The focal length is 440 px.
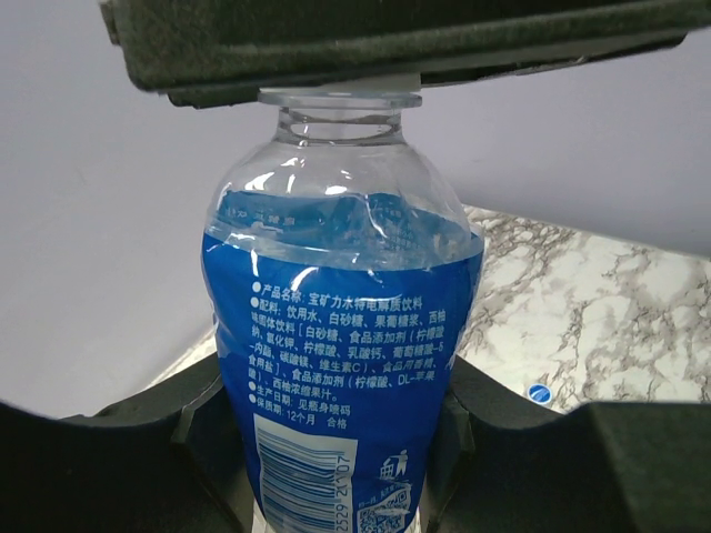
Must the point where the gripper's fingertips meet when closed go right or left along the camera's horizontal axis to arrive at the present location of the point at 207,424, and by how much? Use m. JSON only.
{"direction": "left", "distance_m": 0.020}

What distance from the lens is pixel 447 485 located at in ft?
0.230

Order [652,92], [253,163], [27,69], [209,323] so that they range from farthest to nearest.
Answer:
[209,323] > [652,92] > [27,69] > [253,163]

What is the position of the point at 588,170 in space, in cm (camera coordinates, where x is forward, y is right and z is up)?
(72.1, 38.2, 17.0)

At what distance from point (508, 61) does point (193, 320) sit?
0.746 metres

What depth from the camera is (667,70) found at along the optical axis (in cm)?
57.1

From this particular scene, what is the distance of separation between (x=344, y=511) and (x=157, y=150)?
0.621m

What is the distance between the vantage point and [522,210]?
0.849 metres

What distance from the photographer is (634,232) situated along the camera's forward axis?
0.739 meters

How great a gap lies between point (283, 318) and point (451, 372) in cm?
3.9

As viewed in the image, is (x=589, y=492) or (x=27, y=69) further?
(x=27, y=69)

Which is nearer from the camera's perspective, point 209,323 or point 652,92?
point 652,92

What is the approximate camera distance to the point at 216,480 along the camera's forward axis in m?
0.080

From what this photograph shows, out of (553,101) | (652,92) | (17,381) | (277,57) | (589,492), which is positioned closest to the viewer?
(589,492)

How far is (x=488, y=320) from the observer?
64.9 centimetres

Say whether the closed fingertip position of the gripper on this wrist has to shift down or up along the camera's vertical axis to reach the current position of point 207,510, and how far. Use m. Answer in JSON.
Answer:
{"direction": "down", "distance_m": 0.024}

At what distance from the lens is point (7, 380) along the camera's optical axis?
53.3cm

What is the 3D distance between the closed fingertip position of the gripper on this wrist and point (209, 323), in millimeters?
671

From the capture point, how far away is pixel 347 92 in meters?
0.079

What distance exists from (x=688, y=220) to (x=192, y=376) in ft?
2.653

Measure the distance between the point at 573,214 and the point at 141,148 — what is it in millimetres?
717

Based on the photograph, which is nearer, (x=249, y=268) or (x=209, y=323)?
(x=249, y=268)

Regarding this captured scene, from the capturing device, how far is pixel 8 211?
19.04 inches

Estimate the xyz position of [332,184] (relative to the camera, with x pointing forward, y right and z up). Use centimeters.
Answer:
(8.1, -0.5, 1.6)

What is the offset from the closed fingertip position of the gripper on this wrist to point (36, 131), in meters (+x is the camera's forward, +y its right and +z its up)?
(0.334, -0.356, 0.176)

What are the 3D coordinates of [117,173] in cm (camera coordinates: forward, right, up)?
(56.6, -31.7, 12.9)

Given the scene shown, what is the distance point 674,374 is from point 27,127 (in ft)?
2.657
